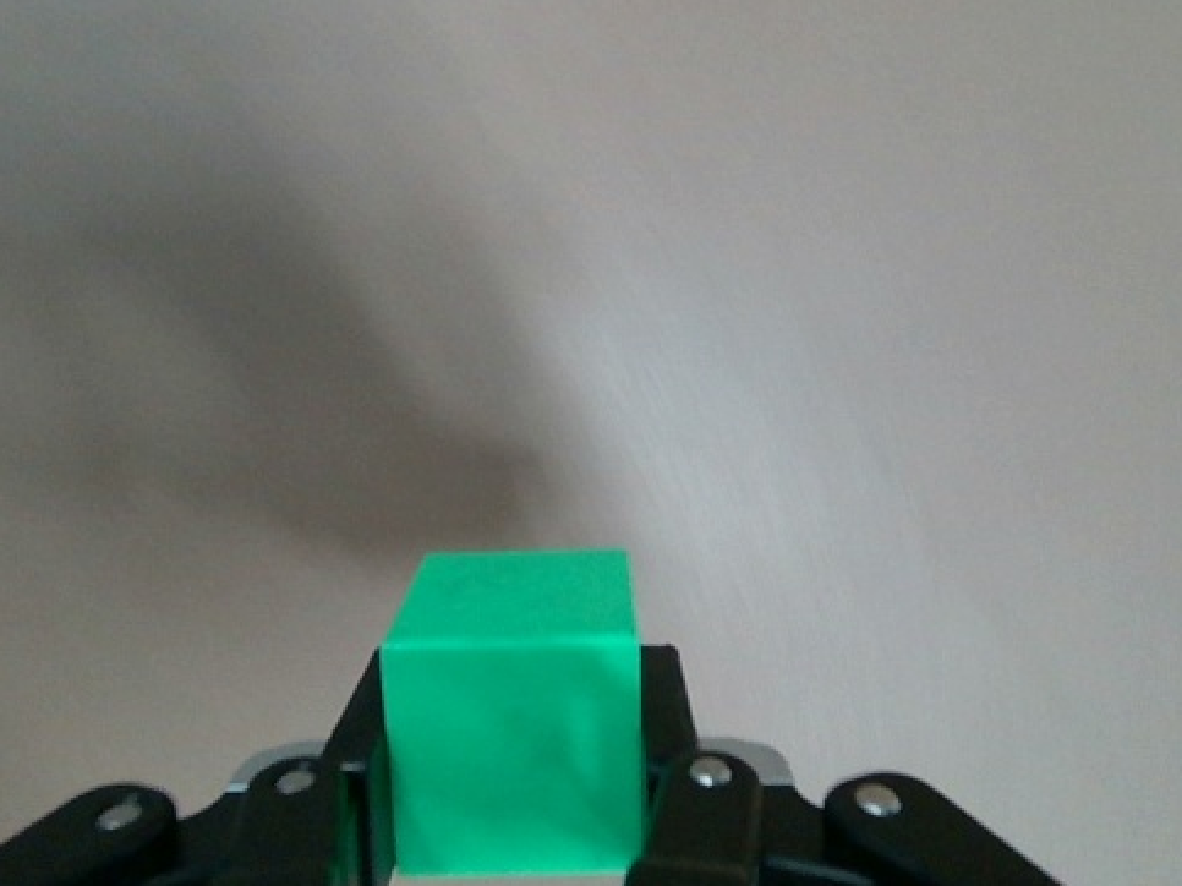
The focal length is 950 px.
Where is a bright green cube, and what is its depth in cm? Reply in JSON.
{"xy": [510, 652], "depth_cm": 12.2}
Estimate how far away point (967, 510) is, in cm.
22.5
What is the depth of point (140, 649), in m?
0.209
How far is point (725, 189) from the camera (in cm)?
21.5
